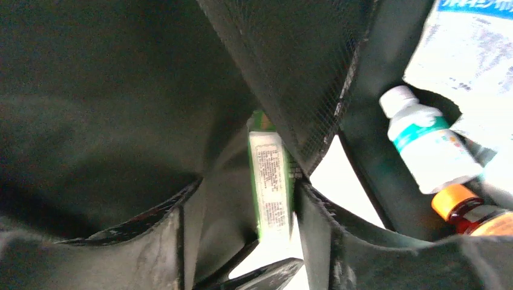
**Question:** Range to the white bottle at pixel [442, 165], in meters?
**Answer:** Roughly 0.204 m from the viewpoint.

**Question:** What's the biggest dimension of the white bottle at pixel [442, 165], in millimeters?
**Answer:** around 97 mm

